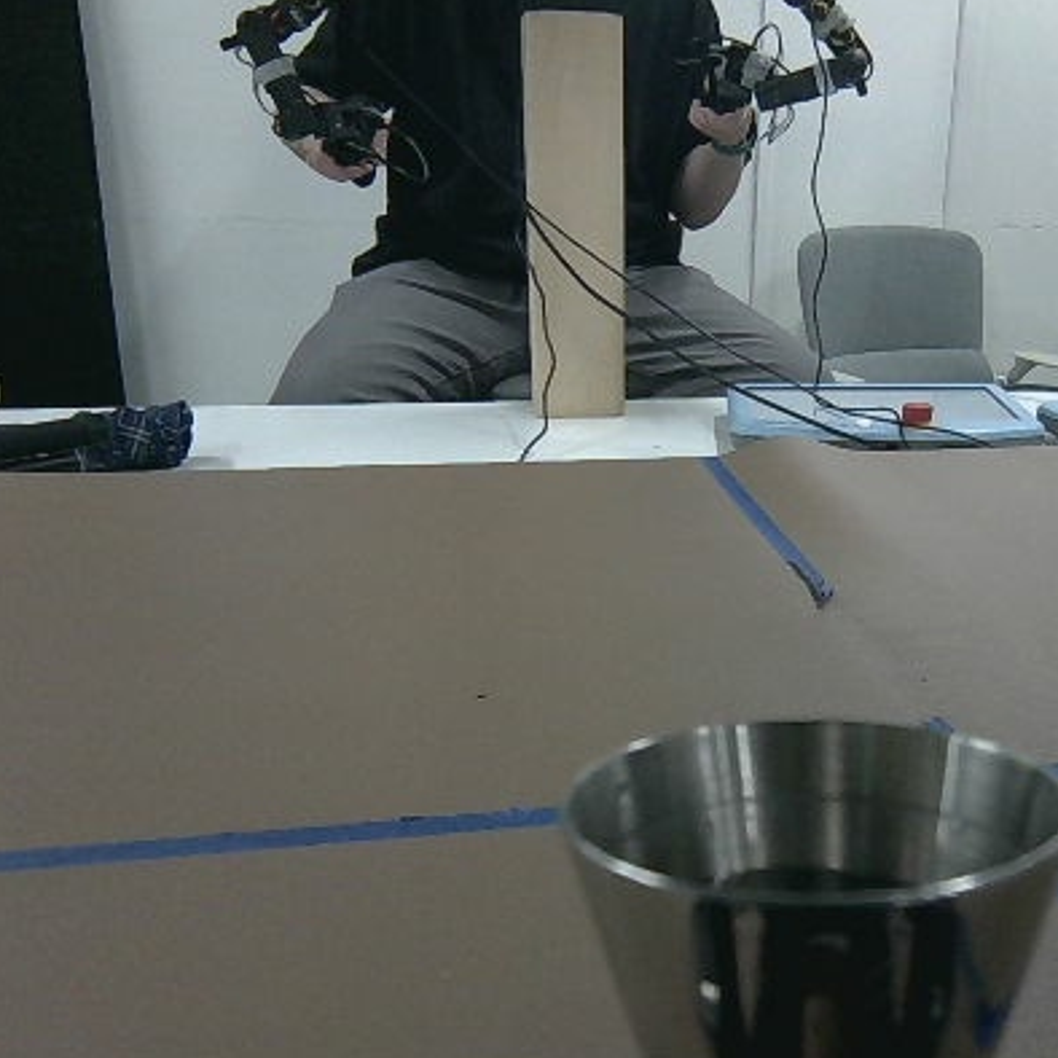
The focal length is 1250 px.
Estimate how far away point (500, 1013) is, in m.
0.271
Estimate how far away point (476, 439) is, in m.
1.229
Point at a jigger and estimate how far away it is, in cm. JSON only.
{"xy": [796, 844], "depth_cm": 18.7}
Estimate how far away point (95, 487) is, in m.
0.658
